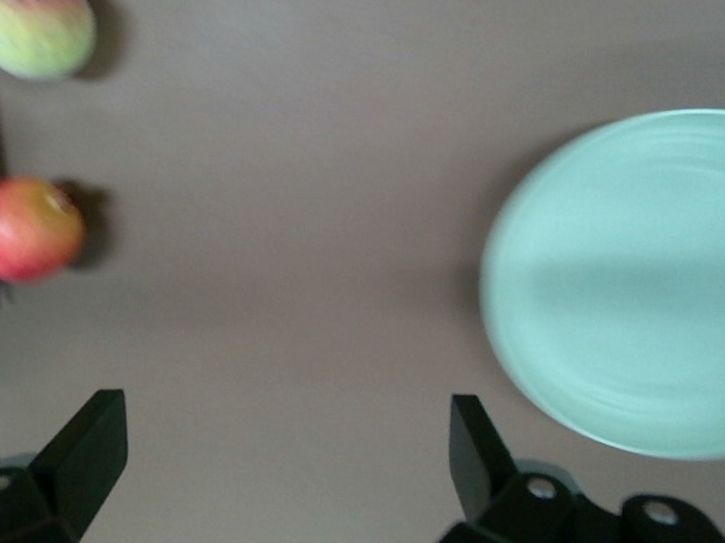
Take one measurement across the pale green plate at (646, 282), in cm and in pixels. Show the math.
Actual span ≈ 21.9 cm
Opposite edges: (630, 118), (630, 451)
Apparent span = 451 − 118 = 333 px
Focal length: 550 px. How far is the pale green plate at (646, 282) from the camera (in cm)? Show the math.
Distance from the camera = focal length × actual span / apparent span = 550 × 21.9 / 333 = 36.2 cm
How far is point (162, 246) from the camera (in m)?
0.441
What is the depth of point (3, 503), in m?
0.100
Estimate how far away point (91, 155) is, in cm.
43.9
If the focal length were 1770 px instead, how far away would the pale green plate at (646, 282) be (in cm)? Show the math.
Distance from the camera = focal length × actual span / apparent span = 1770 × 21.9 / 333 = 116.4 cm
